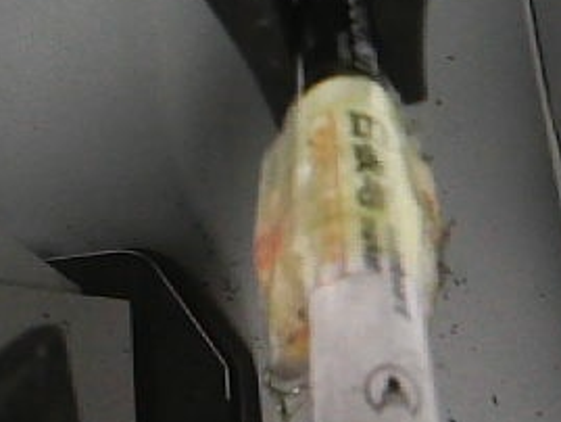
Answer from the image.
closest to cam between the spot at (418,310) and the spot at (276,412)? spot at (418,310)
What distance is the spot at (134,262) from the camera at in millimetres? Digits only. 997
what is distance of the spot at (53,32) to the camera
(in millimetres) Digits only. 1267
